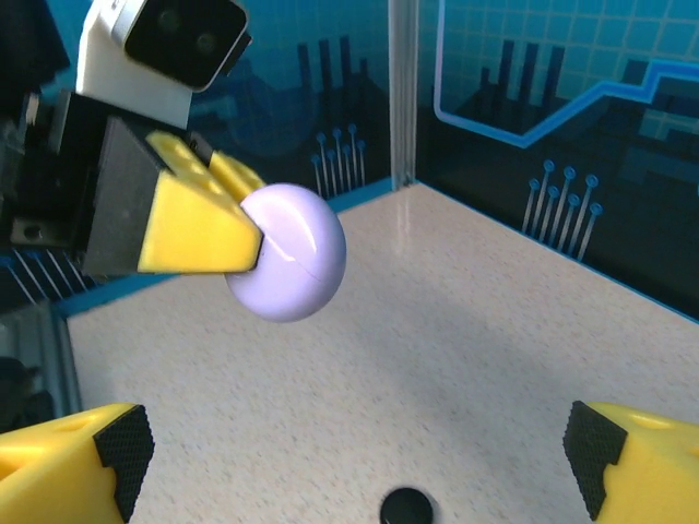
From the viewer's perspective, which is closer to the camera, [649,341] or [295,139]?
[649,341]

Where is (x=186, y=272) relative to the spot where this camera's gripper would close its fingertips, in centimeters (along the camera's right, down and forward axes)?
(-5.6, -3.3, 4.8)

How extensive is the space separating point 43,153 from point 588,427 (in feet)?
0.624

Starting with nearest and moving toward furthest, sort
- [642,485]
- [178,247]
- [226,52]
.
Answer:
1. [642,485]
2. [178,247]
3. [226,52]

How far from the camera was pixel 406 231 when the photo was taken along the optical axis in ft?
2.575

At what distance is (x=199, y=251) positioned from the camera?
0.469 feet

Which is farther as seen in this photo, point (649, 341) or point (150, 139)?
point (649, 341)

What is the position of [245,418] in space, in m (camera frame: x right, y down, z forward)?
(-0.121, 0.174, 0.488)

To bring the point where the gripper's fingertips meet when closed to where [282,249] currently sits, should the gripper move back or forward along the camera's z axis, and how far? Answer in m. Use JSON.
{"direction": "forward", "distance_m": 0.052}

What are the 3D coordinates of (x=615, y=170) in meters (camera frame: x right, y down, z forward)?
(0.374, -0.135, 0.600)

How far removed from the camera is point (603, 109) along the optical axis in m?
0.582

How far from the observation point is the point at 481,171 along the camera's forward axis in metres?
0.814

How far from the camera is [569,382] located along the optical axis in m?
0.498

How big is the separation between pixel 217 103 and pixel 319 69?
0.650 ft

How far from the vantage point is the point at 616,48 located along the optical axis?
0.542 metres

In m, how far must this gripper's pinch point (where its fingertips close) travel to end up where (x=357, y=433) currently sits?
0.399

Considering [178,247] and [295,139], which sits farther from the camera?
[295,139]

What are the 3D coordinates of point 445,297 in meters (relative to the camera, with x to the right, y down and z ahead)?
(0.139, 0.046, 0.633)

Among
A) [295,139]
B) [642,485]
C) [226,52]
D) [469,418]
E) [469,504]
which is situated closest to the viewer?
[642,485]

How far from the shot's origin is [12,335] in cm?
62.5

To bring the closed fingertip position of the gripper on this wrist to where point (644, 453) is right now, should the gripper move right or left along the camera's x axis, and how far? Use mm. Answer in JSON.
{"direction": "right", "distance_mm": 46}

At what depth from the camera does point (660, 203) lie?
1.859 feet

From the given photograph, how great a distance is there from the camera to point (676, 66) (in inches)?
19.57

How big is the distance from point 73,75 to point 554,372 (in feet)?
2.395

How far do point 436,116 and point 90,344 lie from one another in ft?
2.389

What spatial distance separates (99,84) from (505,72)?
2.193 ft

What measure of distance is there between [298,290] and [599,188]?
2.072ft
